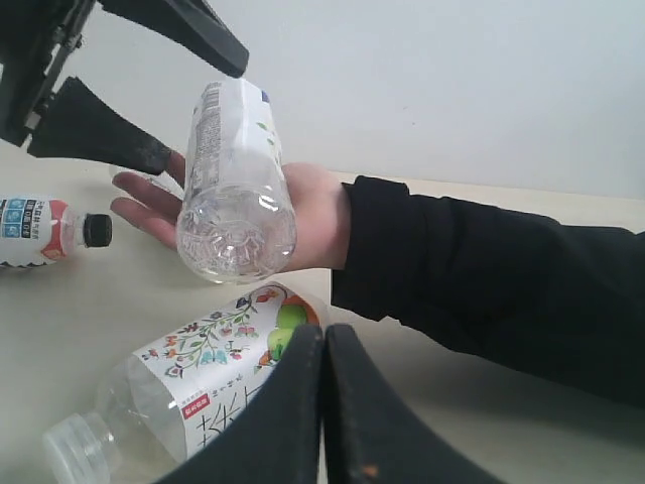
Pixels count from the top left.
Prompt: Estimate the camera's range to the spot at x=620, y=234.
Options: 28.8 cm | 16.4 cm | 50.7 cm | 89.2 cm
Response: 28.8 cm

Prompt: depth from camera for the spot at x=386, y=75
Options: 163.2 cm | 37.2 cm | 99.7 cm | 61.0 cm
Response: 61.0 cm

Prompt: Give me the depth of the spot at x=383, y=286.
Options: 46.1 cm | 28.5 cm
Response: 28.5 cm

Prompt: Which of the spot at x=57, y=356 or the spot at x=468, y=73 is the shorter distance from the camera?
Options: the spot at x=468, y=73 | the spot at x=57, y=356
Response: the spot at x=57, y=356

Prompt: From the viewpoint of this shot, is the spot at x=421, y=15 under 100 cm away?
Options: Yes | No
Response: Yes

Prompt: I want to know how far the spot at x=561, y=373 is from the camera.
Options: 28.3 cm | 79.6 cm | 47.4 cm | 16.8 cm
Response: 28.3 cm

